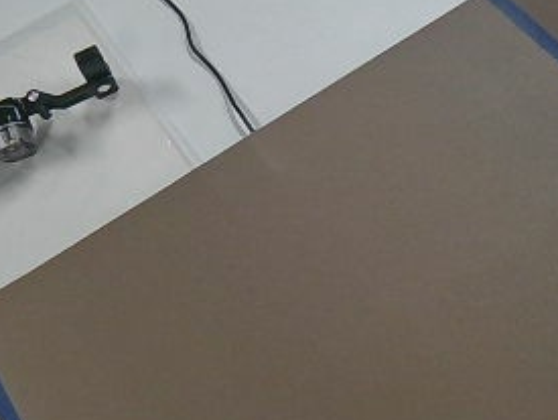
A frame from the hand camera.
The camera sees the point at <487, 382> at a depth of 49.3 centimetres.
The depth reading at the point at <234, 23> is 80.8 centimetres.
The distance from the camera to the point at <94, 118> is 77.6 centimetres.
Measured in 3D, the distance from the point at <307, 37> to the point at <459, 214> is 28.8 centimetres.
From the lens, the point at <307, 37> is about 78.6 centimetres away.
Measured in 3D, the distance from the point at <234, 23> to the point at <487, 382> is 42.7 centimetres.
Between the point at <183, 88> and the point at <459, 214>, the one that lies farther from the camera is the point at <183, 88>.
